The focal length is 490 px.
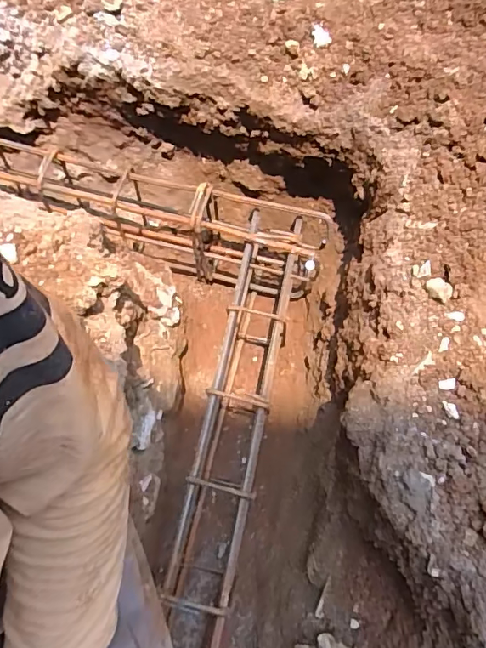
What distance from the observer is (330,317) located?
3.205 ft

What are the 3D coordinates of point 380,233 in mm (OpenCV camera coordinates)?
(235, -155, 813)

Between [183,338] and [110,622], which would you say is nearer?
[110,622]

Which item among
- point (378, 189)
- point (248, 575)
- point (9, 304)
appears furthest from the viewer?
point (248, 575)

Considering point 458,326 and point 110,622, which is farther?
point 458,326

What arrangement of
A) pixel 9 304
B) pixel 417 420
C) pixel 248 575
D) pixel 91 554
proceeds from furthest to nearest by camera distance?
1. pixel 248 575
2. pixel 417 420
3. pixel 91 554
4. pixel 9 304

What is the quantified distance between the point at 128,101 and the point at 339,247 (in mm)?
558

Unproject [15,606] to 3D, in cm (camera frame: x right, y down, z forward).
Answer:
(-14.8, 18.4, 34.3)

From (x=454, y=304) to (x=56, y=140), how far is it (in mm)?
947

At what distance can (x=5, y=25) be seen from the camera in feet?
3.25

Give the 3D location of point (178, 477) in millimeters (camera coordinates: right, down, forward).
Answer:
(-122, 295, 981)

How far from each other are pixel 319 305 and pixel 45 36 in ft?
2.56

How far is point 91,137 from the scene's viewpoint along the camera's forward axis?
44.06 inches

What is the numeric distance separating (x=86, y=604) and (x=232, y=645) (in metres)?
0.67

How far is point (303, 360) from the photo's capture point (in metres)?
1.07

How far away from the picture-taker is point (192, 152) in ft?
3.70

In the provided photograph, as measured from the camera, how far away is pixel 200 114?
3.240 ft

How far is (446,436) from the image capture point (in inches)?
23.98

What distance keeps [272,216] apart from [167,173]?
10.56 inches

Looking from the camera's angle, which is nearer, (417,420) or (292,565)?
(417,420)

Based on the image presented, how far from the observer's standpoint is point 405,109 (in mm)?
828

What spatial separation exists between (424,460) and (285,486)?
0.42 metres

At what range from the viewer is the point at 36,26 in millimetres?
977
